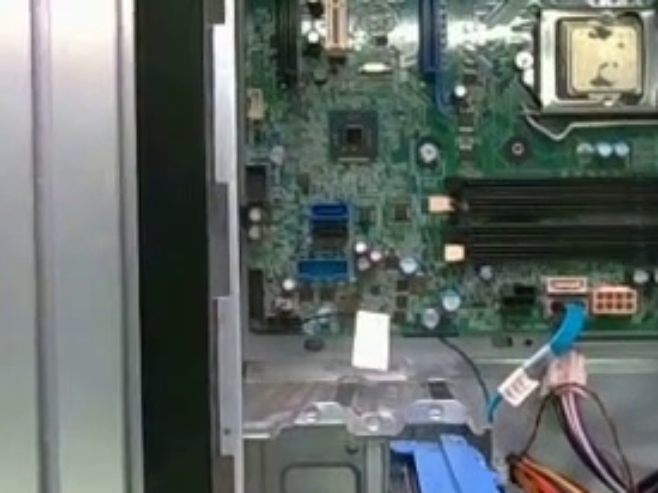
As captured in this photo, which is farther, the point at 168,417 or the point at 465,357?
the point at 465,357

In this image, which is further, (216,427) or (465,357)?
(465,357)

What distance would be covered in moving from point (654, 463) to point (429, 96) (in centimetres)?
19.2

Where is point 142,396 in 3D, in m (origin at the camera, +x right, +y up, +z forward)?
(-0.050, -0.041, 0.260)

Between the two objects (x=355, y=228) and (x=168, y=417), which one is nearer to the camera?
(x=168, y=417)

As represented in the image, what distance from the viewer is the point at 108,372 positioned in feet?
1.437

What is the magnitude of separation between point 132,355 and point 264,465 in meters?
0.078

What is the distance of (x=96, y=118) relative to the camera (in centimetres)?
44.2

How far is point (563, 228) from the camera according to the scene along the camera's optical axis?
0.403 metres

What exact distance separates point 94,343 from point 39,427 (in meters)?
0.046

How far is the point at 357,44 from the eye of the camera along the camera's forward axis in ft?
1.364

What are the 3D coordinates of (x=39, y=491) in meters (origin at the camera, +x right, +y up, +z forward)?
(-0.132, -0.113, 0.438)

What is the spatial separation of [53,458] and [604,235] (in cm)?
26.7

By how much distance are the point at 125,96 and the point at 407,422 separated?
0.244 m

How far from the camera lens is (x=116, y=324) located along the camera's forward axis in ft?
1.438

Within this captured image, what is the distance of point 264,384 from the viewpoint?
0.402 metres

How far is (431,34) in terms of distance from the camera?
41.2 cm

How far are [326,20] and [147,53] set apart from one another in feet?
0.526

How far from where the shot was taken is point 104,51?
0.443 metres

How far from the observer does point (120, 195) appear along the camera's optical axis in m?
0.440

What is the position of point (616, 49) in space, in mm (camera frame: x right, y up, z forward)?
(124, 85, 405)
